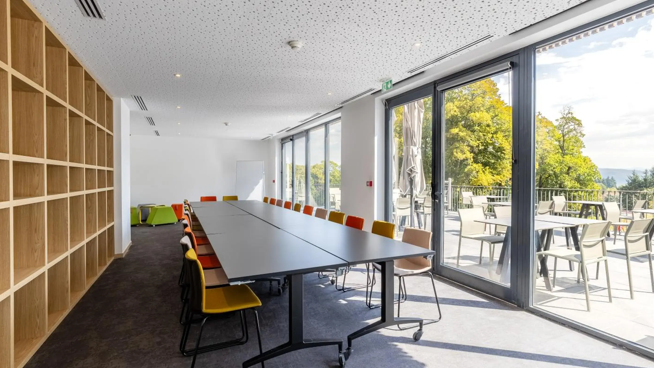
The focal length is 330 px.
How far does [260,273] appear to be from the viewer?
208 centimetres

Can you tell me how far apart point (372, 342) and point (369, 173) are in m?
3.66

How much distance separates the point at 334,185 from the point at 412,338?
580cm

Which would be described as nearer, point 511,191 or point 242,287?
point 242,287

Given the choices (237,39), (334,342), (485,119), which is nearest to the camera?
(334,342)

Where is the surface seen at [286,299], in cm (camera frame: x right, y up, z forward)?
(-47, -136, 394)

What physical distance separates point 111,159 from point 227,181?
23.0 ft

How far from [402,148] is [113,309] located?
4.54 metres

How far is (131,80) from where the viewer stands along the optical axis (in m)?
4.90

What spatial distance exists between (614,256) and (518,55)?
2.22m

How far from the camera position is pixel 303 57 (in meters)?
3.93

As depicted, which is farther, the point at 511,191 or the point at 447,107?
the point at 447,107

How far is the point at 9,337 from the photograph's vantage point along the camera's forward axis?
7.64 feet

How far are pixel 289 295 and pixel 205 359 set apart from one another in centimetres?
88

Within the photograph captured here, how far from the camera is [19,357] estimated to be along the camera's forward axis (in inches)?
101

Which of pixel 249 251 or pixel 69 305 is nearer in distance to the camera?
pixel 249 251

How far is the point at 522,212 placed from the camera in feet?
11.8

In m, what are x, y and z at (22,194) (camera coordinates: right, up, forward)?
(-2.57, -0.09, 2.85)

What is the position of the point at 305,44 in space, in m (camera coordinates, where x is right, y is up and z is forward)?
(-0.23, 1.49, 3.53)

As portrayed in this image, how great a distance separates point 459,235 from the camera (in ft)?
14.9

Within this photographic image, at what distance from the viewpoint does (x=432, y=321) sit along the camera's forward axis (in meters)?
3.22

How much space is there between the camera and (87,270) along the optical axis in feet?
14.9

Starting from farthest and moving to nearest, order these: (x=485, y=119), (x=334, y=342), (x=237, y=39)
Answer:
(x=485, y=119) > (x=237, y=39) > (x=334, y=342)
